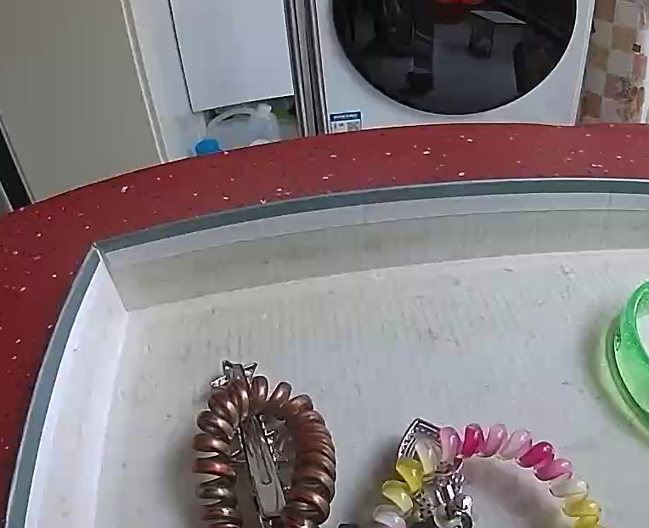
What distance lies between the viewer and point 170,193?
0.951 ft

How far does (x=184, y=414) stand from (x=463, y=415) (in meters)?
0.090

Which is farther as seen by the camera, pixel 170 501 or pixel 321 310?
pixel 321 310

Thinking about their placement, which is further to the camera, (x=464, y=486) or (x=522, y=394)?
(x=522, y=394)

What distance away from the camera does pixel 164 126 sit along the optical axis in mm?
839

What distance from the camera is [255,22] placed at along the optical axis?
1.000m

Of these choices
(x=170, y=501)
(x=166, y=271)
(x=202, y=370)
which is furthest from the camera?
(x=166, y=271)

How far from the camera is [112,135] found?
0.795m

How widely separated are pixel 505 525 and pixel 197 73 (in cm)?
110.6

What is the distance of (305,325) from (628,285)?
12.9 cm

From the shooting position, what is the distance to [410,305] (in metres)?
0.187

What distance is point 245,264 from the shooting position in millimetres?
201

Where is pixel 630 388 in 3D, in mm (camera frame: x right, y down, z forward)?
(97, 36, 143)

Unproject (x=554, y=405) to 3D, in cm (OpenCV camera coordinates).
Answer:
(7.1, 4.2, 14.7)

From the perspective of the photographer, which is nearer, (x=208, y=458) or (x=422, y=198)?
(x=208, y=458)

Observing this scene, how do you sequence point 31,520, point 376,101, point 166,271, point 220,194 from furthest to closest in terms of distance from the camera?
point 376,101, point 220,194, point 166,271, point 31,520

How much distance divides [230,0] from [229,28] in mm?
63

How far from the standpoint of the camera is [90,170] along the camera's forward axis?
82.6 centimetres

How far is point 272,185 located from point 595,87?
1.154 meters

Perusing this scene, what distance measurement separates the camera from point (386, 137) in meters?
0.310

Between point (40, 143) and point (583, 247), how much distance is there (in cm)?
84.3

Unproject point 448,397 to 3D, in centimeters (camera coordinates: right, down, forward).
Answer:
(3.8, 4.1, 15.4)

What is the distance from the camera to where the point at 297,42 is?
0.831 metres
